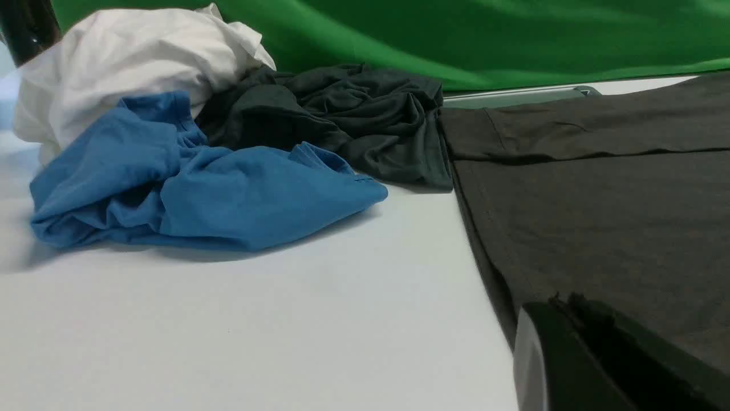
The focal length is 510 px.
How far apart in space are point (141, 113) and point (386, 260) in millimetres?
257

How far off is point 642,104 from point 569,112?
8.2cm

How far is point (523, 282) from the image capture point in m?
0.346

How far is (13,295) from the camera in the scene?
1.224ft

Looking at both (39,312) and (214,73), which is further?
(214,73)

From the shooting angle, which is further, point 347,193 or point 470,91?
point 470,91

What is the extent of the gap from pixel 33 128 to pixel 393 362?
435 mm

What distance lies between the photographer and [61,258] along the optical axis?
40.8cm

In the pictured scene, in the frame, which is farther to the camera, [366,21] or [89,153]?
[366,21]

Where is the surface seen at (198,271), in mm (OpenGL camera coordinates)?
(-126, -44, -384)

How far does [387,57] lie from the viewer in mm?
612

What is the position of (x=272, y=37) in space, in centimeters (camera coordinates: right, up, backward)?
(-10.9, 20.1, -59.6)

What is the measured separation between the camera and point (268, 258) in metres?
0.392

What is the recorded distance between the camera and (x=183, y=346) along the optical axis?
32.4 cm

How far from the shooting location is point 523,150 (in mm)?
498

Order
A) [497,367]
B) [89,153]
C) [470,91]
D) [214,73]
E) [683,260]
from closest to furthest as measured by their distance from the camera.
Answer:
1. [497,367]
2. [683,260]
3. [89,153]
4. [214,73]
5. [470,91]

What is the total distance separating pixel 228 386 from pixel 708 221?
0.359m

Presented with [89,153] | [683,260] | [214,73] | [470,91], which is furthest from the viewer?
[470,91]

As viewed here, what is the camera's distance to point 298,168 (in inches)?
16.50

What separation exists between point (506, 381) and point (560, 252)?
0.121 metres

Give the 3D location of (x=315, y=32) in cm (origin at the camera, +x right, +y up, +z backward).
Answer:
(-6.0, 20.5, -59.2)

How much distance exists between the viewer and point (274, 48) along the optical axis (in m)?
0.604

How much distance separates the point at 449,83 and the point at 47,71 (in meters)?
0.427
